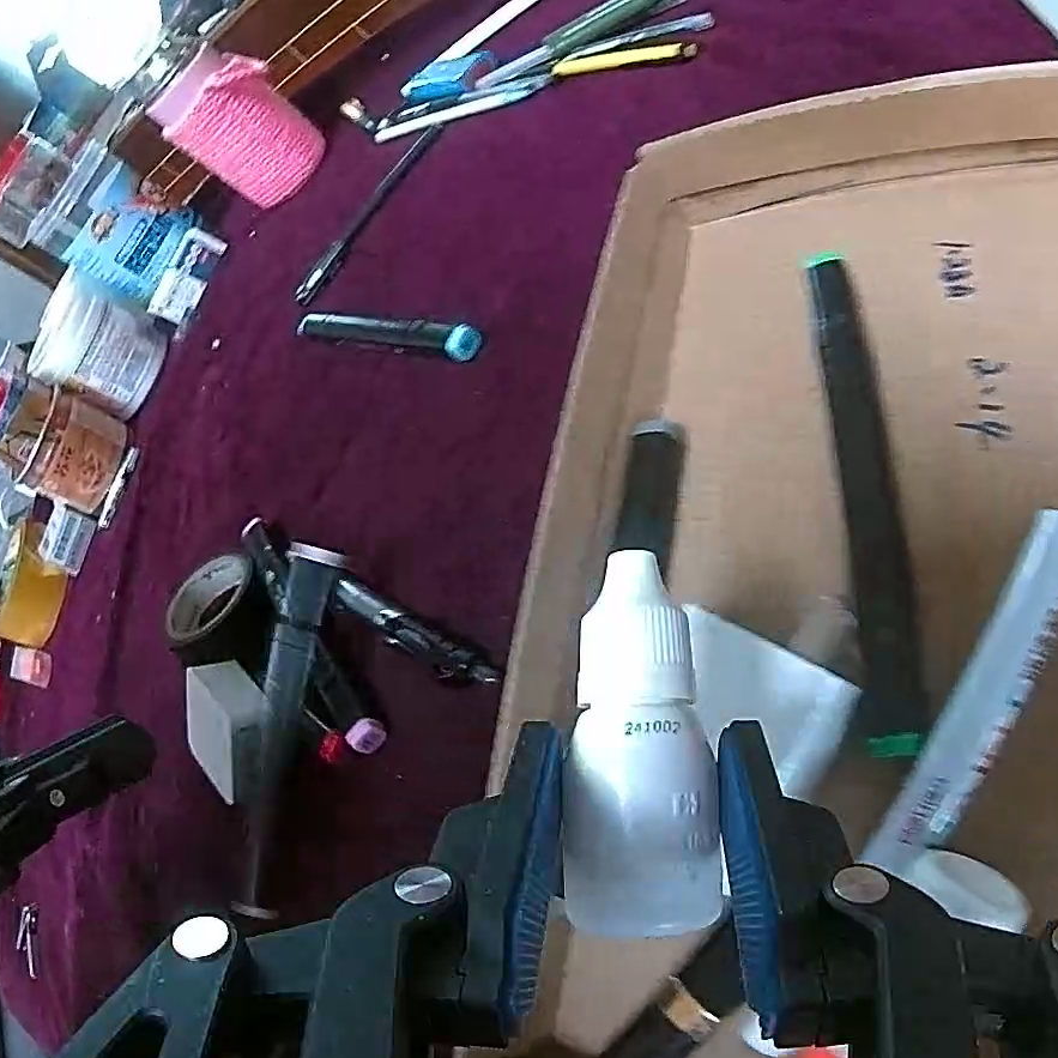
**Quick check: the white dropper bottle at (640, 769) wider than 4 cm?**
no

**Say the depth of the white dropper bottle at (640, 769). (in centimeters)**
around 11.5 cm

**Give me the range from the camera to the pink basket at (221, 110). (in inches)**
around 15.7 in

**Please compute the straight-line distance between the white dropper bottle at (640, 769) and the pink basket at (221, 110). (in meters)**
around 0.545 m

